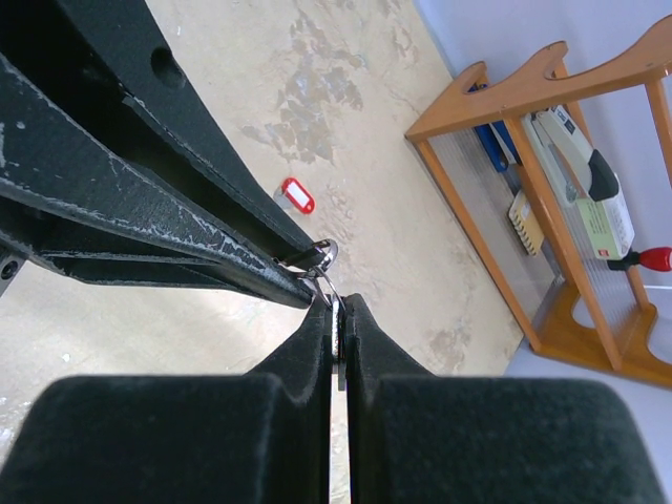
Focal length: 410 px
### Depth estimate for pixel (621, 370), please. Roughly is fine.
Around 25 inches.

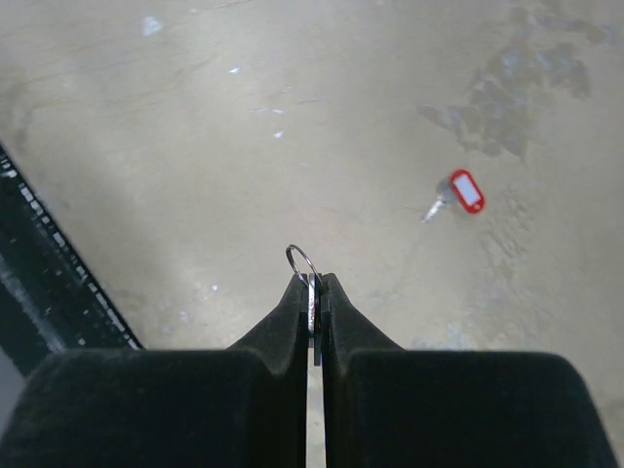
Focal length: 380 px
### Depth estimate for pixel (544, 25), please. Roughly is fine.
Around 15 inches.

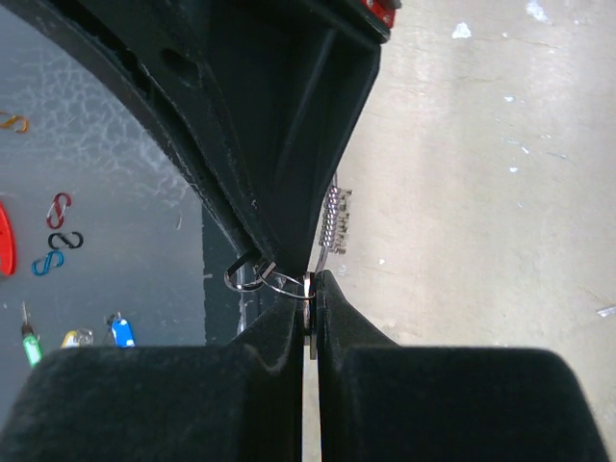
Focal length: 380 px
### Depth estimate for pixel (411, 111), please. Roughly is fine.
Around 16 inches.

